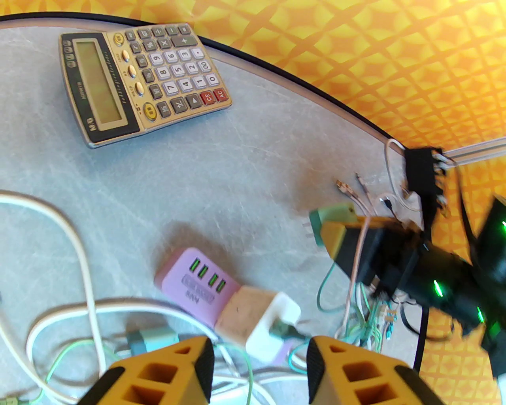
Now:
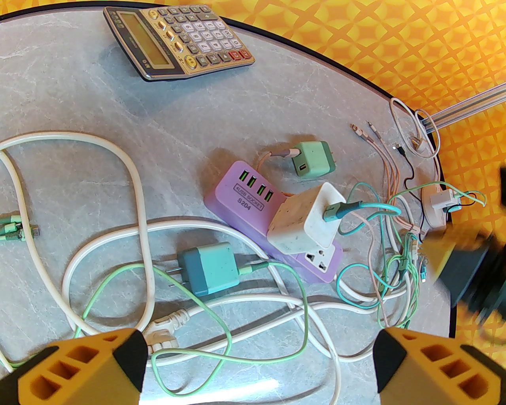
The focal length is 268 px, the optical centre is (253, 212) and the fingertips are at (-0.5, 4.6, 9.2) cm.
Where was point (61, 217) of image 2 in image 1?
[18, 287]
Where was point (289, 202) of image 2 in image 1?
[241, 295]
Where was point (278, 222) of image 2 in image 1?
[227, 319]
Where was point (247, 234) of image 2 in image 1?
[196, 320]
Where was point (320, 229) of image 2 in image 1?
[263, 345]
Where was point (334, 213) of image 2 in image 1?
[280, 335]
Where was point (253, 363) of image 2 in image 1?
out of view
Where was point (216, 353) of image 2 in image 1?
out of view
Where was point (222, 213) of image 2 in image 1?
[172, 298]
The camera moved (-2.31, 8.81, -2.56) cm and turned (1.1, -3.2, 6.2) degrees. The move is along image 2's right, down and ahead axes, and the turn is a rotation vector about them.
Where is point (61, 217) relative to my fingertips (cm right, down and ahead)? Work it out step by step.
In image 1: (18, 287)
Lens distortion: too large to triangulate
Estimated depth ≈ 18.6 cm
Right of the camera ≈ -16.9 cm
Down from the camera ≈ 0.4 cm
Offset = (right, down, depth) - fingertips = (-16.9, 0.4, 18.6) - (-0.5, 4.6, 9.2) = (-16.4, -4.2, 9.4) cm
Between the fingers? no
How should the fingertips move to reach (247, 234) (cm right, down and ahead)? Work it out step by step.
In image 1: (196, 320)
Lens distortion: too large to triangulate
Estimated depth ≈ 25.8 cm
Right of the camera = (x - centre x) × depth / focal length = (247 - 253) × 25.8 / 268 = -0.6 cm
Down from the camera = (y - centre y) × depth / focal length = (234 - 212) × 25.8 / 268 = 2.1 cm
Offset = (right, down, depth) - fingertips = (-0.6, 2.1, 25.8) - (-0.5, 4.6, 9.2) = (-0.1, -2.5, 16.6) cm
Between the fingers? no
